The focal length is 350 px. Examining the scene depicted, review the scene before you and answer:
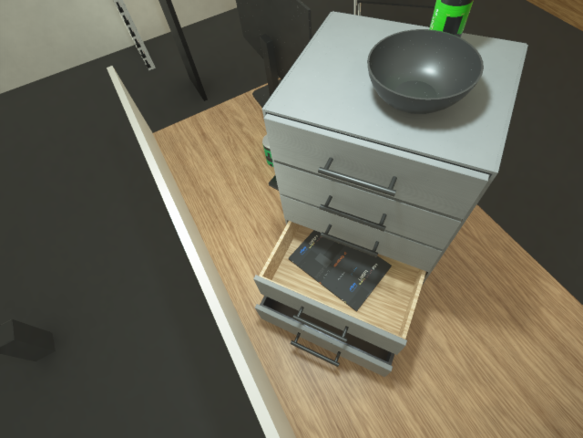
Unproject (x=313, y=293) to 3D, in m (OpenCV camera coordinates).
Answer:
(0.058, 0.192, 0.894)

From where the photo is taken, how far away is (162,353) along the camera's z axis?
5.496ft

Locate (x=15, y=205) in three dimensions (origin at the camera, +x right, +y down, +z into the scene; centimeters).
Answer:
(-178.7, -8.5, 223.8)

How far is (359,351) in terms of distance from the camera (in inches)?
32.35

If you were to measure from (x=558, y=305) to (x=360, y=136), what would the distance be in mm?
822

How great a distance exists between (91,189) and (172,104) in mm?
860

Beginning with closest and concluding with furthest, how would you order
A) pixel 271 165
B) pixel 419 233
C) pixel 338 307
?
pixel 419 233 < pixel 338 307 < pixel 271 165

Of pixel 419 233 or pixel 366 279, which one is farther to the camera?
pixel 366 279

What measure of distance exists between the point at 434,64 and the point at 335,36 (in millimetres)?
209

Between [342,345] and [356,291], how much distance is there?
0.443 ft

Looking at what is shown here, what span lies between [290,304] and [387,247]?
0.911ft

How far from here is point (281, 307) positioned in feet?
3.285

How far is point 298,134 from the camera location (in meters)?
0.588

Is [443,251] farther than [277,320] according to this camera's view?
No

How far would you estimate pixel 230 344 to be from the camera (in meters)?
0.668

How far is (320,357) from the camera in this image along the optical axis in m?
0.869

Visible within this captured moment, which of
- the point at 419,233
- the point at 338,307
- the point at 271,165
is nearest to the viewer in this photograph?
the point at 419,233

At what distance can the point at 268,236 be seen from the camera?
3.718ft

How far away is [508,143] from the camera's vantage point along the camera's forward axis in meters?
2.136

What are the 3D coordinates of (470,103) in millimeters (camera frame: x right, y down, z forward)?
(288, -185, 557)

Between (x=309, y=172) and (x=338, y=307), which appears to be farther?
(x=338, y=307)

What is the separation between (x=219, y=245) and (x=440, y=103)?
0.821 m

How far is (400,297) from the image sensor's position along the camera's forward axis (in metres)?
0.869
